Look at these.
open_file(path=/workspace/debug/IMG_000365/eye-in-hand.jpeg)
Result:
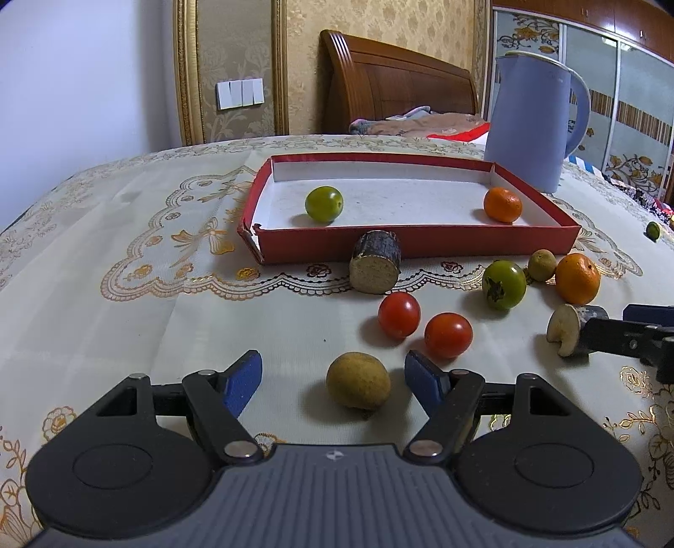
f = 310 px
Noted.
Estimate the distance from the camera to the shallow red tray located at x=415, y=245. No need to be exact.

238 mm

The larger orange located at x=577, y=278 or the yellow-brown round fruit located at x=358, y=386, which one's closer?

the yellow-brown round fruit

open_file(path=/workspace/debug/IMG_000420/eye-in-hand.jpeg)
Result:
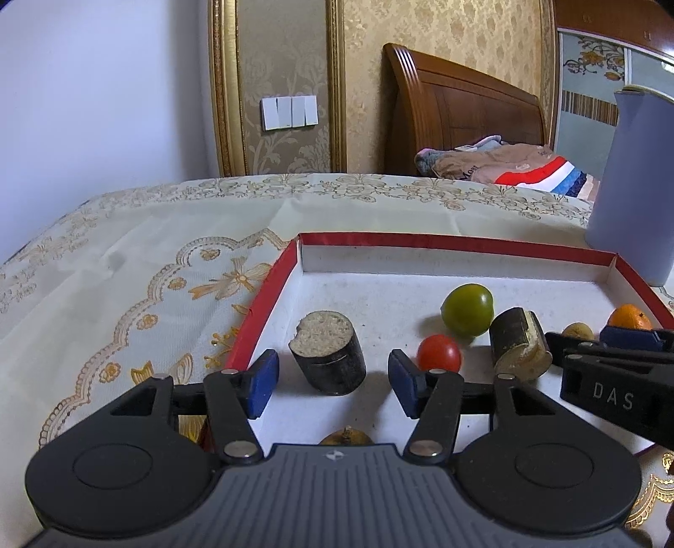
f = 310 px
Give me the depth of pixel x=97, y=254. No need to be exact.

306 mm

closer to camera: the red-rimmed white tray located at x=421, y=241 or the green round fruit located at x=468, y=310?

the green round fruit

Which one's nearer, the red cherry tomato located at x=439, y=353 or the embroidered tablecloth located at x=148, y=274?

the red cherry tomato

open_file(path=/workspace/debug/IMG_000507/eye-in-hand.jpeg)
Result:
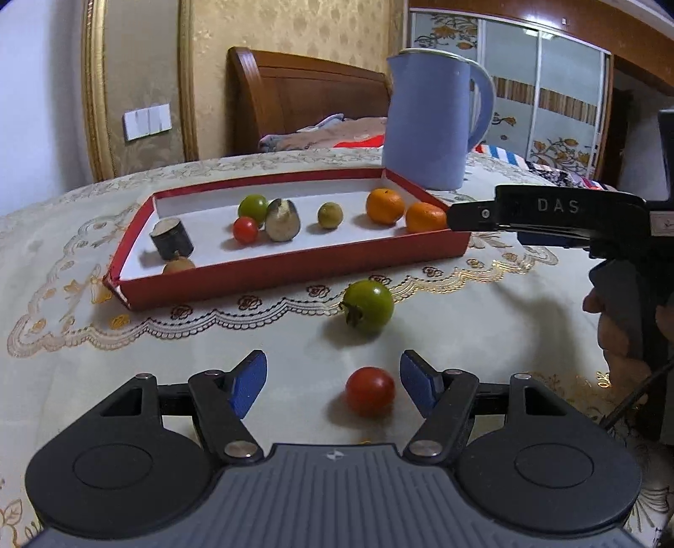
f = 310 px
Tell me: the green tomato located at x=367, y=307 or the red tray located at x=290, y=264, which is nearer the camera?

the green tomato

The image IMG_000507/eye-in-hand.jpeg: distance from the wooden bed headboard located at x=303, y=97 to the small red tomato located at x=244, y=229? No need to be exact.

1385 mm

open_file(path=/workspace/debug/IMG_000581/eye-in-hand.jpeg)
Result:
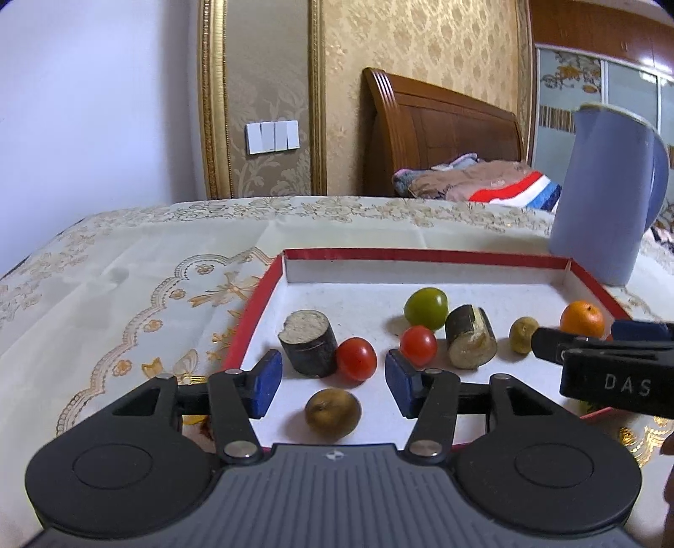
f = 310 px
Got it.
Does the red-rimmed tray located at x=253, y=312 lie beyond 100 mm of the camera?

yes

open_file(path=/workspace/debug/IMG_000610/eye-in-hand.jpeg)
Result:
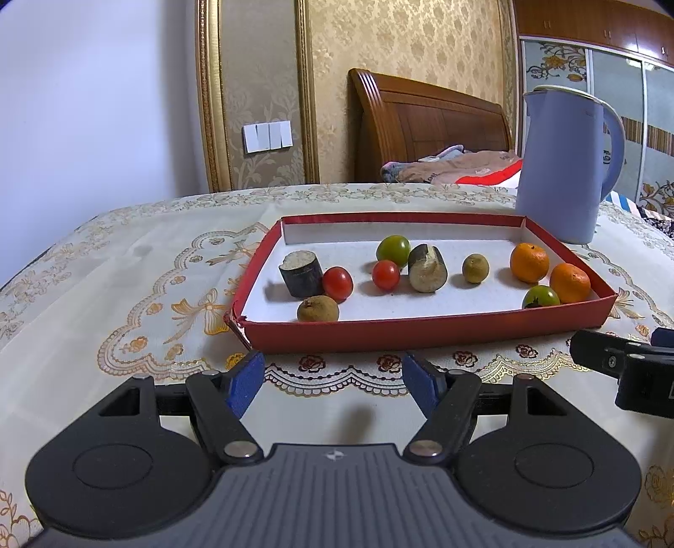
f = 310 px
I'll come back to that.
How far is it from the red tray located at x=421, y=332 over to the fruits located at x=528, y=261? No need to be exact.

159 mm

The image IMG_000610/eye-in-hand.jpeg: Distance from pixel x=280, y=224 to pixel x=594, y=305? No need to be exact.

329 mm

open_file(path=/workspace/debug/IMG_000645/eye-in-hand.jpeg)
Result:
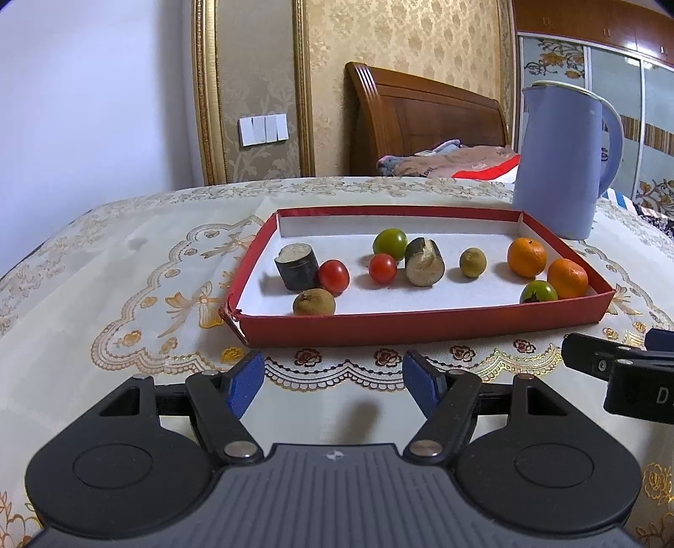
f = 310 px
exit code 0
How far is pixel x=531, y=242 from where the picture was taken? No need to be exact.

272 mm

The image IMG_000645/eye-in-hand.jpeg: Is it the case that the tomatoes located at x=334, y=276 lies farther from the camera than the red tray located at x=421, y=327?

yes

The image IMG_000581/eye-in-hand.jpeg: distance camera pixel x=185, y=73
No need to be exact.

670 mm

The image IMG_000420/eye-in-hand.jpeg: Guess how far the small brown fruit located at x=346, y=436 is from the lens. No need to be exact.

116 mm

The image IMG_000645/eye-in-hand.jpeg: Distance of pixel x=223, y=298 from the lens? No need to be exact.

261 mm

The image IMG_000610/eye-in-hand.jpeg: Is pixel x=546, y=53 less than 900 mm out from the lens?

no

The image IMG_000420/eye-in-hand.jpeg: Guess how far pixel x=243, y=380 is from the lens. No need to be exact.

101 mm

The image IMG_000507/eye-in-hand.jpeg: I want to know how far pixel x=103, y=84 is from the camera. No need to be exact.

583 mm

